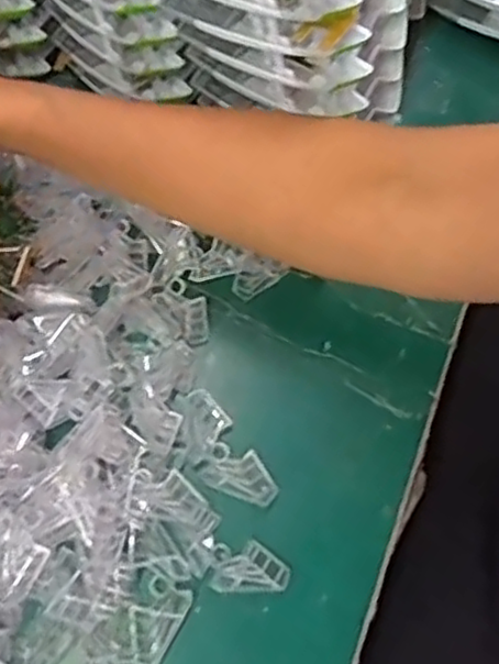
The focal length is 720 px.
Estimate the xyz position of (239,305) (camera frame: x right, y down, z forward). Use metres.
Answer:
(-0.007, -0.018, 0.440)

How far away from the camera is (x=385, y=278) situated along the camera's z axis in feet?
1.160

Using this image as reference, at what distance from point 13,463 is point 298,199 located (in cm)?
19.6

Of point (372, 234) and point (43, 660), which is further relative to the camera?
point (43, 660)

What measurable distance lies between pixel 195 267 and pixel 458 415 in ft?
0.861

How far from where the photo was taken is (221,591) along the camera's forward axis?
39.1cm

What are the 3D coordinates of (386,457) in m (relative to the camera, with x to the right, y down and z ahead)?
(0.071, 0.064, 0.420)

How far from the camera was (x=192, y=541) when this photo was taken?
395mm

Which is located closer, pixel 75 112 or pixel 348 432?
pixel 75 112

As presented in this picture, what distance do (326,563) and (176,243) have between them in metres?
0.189

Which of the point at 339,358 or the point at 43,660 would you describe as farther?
the point at 339,358

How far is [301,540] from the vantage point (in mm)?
402

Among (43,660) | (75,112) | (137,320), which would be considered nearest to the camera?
(75,112)

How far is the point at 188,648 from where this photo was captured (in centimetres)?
38.5

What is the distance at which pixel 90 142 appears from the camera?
337mm

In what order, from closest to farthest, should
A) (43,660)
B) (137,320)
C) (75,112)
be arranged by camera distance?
(75,112)
(43,660)
(137,320)

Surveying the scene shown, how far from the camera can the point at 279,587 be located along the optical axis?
1.294 feet

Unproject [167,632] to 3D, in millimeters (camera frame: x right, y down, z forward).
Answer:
(-43, 144, 381)

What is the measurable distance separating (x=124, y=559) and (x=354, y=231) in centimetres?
20.0

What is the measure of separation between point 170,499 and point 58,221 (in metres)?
0.169

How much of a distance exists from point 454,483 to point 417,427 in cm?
19.1

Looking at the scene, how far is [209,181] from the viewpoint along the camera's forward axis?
334mm

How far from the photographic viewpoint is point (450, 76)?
0.510 metres
